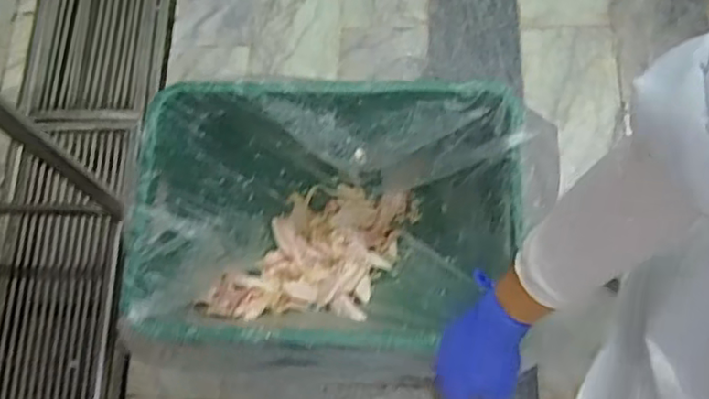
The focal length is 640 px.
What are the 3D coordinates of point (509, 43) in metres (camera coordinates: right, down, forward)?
(0.338, -0.342, 1.415)

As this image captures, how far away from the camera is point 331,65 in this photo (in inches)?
54.40

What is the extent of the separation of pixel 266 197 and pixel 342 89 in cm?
23.7

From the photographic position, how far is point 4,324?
4.234 ft

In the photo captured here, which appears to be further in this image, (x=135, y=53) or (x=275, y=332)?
(x=135, y=53)

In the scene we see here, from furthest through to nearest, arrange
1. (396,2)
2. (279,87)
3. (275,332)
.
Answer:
(396,2), (279,87), (275,332)

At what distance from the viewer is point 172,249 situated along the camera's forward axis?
84.1 centimetres

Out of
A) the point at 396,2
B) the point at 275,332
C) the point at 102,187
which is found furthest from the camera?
the point at 396,2

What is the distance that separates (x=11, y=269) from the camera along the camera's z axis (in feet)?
4.30

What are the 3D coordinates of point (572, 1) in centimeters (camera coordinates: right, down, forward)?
(48.2, -44.0, 144.0)

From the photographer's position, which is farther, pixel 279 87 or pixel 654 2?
pixel 654 2

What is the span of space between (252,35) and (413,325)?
2.786 ft

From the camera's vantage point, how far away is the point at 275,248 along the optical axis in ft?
3.35

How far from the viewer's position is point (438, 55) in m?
1.41

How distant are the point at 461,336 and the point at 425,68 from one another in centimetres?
92.2

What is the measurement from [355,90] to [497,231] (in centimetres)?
26.8

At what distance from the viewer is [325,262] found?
1.01 meters

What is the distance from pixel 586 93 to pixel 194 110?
85.1cm

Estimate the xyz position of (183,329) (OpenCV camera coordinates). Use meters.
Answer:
(-0.212, 0.162, 0.779)

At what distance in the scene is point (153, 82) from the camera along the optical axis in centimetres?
138.8

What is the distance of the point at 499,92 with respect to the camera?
851 millimetres

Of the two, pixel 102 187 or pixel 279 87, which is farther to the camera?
pixel 102 187

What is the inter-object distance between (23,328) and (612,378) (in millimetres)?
1120
